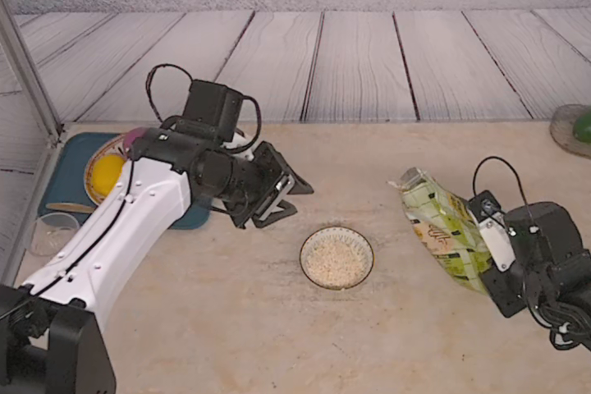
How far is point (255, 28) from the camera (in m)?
1.109
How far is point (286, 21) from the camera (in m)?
1.092
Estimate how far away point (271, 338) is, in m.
0.945
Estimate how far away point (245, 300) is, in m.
0.992
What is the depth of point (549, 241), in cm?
61.7
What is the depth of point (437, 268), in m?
0.925
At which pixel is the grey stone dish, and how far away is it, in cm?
(561, 123), 122.0 cm
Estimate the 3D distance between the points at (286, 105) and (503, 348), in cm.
60.6
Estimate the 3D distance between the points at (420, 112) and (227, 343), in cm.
60.9
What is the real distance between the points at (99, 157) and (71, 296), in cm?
69.1
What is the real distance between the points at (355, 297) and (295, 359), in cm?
13.9
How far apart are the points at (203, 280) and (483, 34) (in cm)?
65.4
